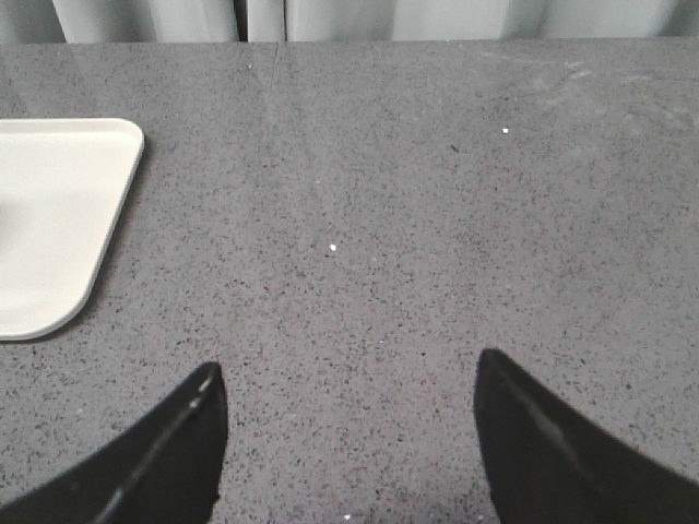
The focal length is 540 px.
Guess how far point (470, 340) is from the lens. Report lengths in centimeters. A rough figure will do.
About 34 centimeters from the camera.
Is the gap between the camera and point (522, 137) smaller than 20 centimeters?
no
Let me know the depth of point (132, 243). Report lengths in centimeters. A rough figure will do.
About 39 centimeters from the camera.
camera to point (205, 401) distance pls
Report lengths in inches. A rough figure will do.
Roughly 4 inches.
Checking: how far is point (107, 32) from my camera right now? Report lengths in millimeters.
I'd say 599 millimeters.
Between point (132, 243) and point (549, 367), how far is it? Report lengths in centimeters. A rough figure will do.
My estimate is 29 centimeters.
